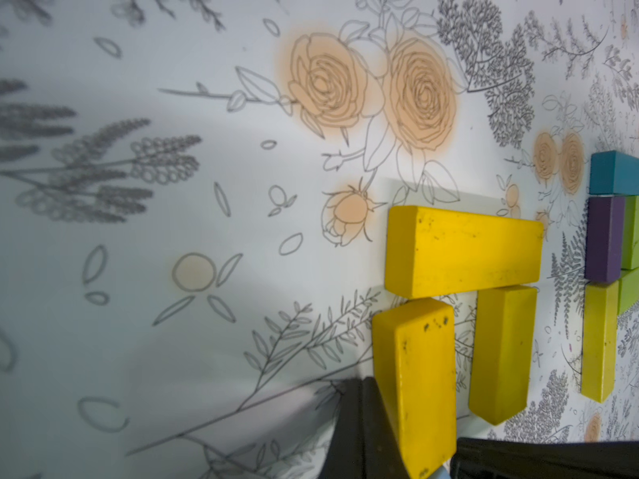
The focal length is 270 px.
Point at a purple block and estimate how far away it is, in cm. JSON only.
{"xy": [605, 206], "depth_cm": 19.9}
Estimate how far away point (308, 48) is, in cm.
8.0
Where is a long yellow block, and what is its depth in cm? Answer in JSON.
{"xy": [451, 252], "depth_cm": 9.9}
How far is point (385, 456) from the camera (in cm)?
6.2
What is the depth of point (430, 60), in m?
0.107
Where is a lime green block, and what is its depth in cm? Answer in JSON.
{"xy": [634, 202], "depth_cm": 22.8}
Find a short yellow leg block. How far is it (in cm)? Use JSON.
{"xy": [504, 305], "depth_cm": 12.4}
